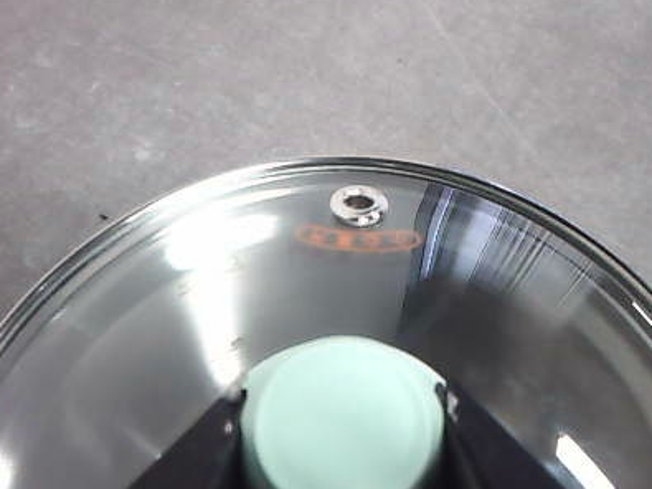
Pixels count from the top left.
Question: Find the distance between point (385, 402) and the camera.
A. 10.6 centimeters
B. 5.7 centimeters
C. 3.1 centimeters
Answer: A. 10.6 centimeters

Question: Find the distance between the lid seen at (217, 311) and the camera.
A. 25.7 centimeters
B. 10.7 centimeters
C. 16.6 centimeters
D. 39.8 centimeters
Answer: C. 16.6 centimeters

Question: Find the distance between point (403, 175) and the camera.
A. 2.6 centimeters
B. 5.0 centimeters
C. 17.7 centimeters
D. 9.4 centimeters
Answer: C. 17.7 centimeters

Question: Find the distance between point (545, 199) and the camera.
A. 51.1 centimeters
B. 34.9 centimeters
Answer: B. 34.9 centimeters

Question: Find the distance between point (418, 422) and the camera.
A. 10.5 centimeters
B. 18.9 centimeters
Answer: A. 10.5 centimeters

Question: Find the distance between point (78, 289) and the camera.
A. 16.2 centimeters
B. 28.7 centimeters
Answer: A. 16.2 centimeters

